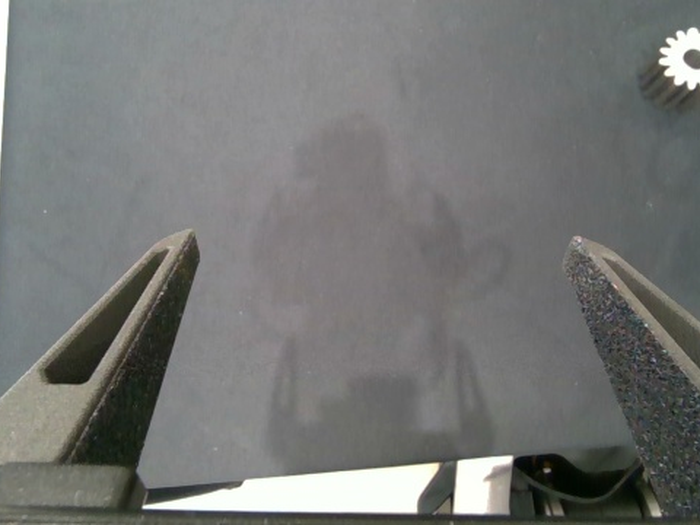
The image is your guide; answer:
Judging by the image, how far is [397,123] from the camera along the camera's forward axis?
33.0cm

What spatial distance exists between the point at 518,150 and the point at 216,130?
8.28 inches

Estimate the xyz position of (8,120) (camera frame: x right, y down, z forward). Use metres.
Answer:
(-0.254, -0.106, 0.343)

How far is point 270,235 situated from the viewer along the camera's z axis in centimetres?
31.9

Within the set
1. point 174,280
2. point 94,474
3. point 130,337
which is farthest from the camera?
point 174,280

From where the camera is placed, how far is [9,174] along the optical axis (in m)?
0.335

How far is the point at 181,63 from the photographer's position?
0.346 metres

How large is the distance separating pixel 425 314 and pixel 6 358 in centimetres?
27.9

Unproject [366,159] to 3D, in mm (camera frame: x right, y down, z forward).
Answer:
(11, -71, 326)

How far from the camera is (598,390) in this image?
29.2 cm

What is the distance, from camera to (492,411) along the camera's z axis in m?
0.292

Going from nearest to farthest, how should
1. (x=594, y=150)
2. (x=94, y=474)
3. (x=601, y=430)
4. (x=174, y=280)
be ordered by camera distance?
(x=94, y=474) < (x=174, y=280) < (x=601, y=430) < (x=594, y=150)

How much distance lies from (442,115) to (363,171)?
0.222ft

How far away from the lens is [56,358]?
0.258ft

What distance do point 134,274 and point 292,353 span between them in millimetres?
211

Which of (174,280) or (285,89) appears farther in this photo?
(285,89)

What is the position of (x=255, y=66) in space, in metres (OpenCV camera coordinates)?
(-0.069, -0.143, 0.343)

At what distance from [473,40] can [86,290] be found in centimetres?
32.2

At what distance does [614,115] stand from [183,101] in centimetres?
30.2

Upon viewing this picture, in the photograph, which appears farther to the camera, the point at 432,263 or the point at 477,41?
the point at 477,41

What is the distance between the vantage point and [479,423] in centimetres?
29.1

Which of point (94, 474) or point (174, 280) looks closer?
point (94, 474)

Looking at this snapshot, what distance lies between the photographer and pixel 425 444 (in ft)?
0.952
